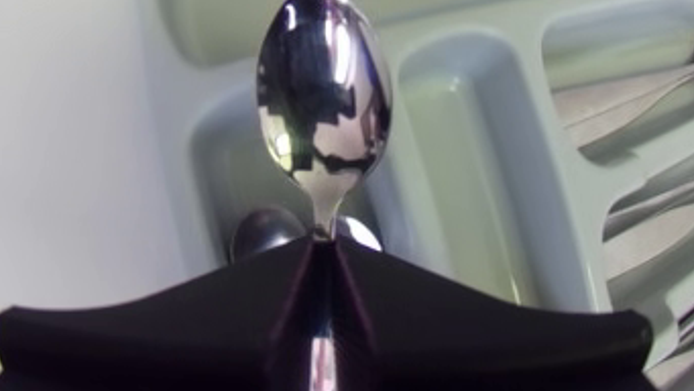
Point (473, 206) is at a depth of 16.5 centimeters.
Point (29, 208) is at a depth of 15.3 centimeters.
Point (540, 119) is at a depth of 13.7 centimeters.
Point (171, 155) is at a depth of 13.2 centimeters.
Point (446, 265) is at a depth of 13.2 centimeters.
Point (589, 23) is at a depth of 15.1 centimeters.
